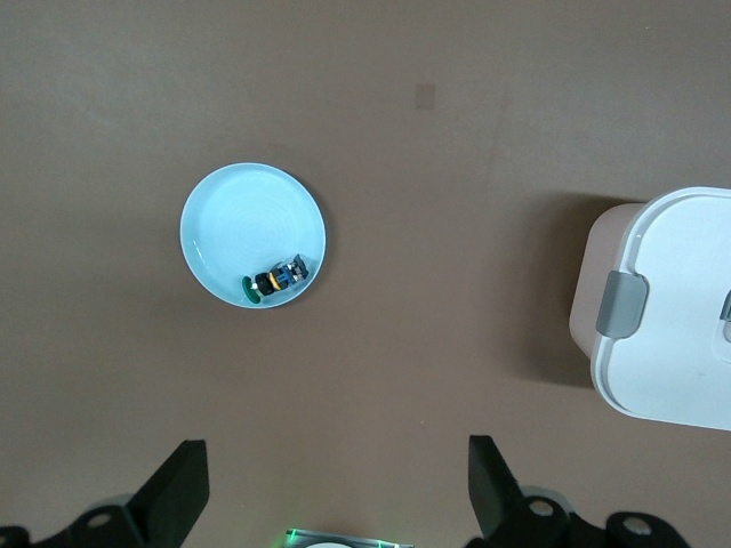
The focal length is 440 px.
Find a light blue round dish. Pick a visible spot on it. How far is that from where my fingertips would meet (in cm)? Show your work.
Where the fingertips would meet: pixel (341, 446), depth ≈ 16.4 cm
Light blue round dish: pixel (223, 227), depth ≈ 57.2 cm
Forward = object depth − fingertip depth = 57.2 − 16.4 = 40.8 cm
Right of the fingertips ≈ -17.9 cm
Down from the fingertips ≈ -12.8 cm
Total distance = √(forward² + right² + down²) = √(40.8² + (-17.9)² + (-12.8)²) = 46.4 cm
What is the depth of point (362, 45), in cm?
51.7
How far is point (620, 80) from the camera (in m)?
0.516
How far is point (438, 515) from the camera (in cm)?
66.3
